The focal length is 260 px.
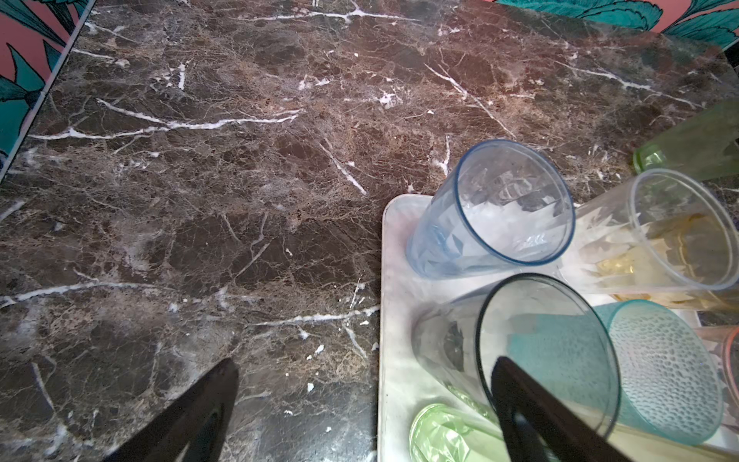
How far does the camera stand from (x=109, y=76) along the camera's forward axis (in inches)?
12.41

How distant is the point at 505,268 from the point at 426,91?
0.298 meters

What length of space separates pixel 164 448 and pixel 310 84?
1.213 ft

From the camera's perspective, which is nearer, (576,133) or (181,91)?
(181,91)

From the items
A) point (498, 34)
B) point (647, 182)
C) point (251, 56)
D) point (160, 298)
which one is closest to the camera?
point (647, 182)

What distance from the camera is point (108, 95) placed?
1.008 ft

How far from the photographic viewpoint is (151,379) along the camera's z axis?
22.7 centimetres

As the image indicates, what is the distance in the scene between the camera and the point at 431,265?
23.5 cm

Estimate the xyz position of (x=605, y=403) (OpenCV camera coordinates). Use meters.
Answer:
(0.128, 0.088, 0.136)

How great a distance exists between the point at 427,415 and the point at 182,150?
14.36 inches

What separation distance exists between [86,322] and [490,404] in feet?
1.073

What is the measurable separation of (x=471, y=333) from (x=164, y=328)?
0.865 feet

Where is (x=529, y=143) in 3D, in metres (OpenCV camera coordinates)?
(0.242, -0.107, 0.376)

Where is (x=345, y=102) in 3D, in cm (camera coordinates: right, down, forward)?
(-2.3, -15.2, 35.3)

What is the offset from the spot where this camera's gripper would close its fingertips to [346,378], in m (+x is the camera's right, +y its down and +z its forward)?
(-0.014, 0.088, 0.154)

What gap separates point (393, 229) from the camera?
299mm

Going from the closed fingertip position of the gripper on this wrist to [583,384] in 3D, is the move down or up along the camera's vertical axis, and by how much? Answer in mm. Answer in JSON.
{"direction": "down", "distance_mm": 35}

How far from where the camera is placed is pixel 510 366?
8.5 cm

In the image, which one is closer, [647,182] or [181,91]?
[647,182]

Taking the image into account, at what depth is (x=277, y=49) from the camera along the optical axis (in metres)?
0.366

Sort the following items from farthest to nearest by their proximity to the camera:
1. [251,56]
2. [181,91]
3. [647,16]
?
[647,16] > [251,56] > [181,91]

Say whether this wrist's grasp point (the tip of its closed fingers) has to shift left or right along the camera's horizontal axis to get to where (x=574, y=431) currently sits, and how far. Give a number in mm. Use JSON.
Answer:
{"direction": "right", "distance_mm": 51}

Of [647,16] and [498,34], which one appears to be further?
[647,16]

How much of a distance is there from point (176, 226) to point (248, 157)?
10.3 centimetres

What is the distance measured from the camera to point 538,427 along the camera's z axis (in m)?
0.071

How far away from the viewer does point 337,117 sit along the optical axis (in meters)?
0.343

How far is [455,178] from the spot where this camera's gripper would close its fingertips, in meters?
0.119
